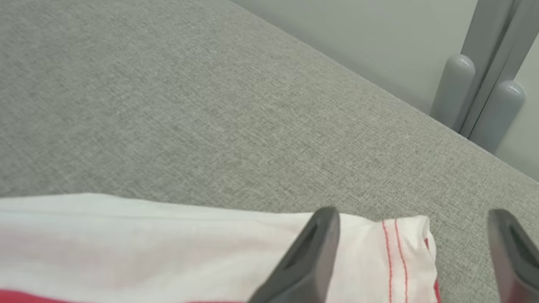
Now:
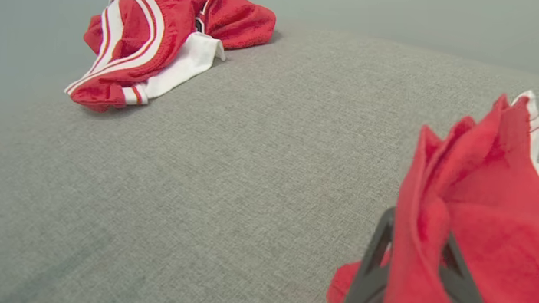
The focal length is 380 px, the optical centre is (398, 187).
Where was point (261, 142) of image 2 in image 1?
out of view
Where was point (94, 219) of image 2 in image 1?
out of view
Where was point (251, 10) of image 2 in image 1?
out of view
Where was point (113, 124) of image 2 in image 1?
out of view
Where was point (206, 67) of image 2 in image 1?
out of view
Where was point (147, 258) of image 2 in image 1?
out of view
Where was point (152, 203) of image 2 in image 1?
out of view
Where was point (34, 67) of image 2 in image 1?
out of view
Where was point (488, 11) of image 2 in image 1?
out of view
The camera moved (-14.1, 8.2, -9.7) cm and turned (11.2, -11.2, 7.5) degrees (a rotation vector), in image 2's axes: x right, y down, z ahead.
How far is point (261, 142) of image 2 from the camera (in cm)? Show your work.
Match in image 1: out of view, so can't triangulate
Depth ≈ 26.9 cm
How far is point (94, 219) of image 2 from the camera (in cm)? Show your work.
Match in image 1: out of view, so can't triangulate
Depth ≈ 23.3 cm
